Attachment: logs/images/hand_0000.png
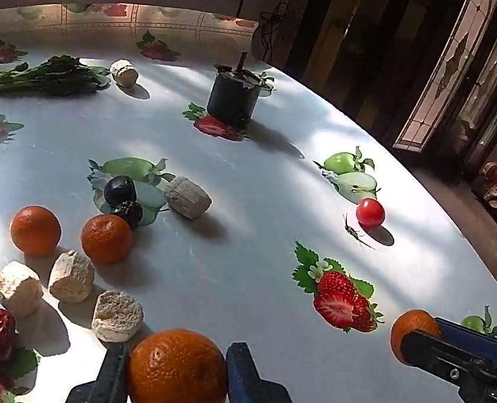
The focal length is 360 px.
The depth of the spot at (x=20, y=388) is 13.9cm.
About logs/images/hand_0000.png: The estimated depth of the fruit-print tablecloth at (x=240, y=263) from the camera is 26.5cm.
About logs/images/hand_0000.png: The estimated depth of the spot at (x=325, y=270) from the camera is 29.3cm.
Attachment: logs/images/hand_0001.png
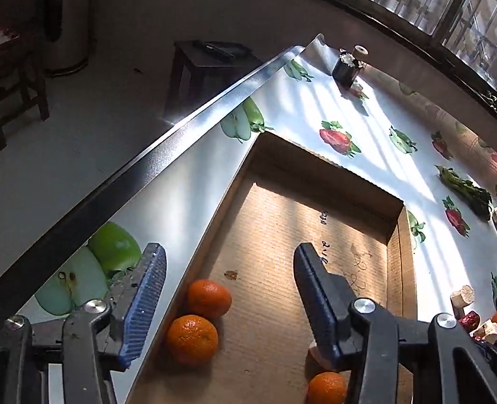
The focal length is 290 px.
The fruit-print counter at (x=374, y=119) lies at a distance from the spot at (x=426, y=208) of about 22.2cm.
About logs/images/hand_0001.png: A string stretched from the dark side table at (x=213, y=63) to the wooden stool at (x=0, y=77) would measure 118.1cm.
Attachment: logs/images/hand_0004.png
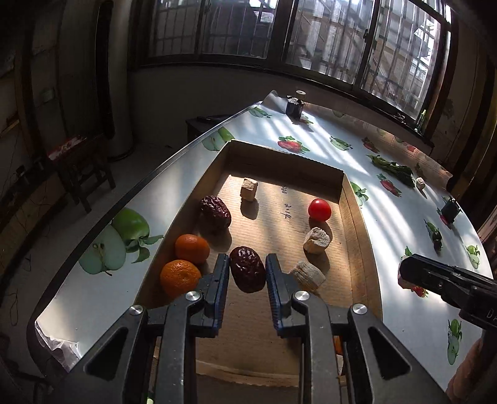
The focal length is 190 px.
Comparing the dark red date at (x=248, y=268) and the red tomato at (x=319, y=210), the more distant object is the red tomato.
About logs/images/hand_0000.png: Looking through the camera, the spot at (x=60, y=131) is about 32.2cm away.
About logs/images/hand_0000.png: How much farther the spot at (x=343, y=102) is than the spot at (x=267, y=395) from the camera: 136.1cm.
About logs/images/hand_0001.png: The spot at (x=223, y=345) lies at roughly 19.9cm from the camera.
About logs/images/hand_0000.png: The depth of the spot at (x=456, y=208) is 268.9cm.
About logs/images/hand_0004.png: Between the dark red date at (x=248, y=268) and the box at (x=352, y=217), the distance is 18.6cm.
